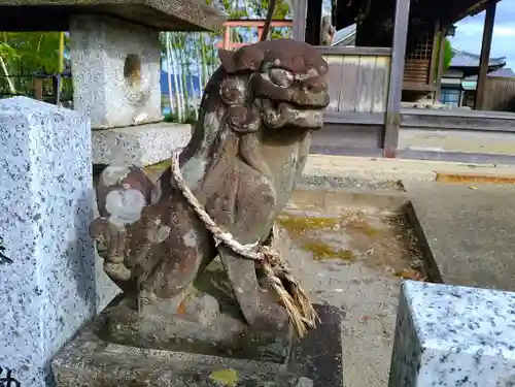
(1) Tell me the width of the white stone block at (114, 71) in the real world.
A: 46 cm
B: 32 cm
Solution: B: 32 cm
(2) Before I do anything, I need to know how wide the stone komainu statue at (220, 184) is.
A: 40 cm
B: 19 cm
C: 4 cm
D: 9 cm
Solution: A: 40 cm
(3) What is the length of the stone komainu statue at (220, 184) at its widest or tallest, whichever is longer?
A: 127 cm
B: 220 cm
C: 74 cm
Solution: C: 74 cm
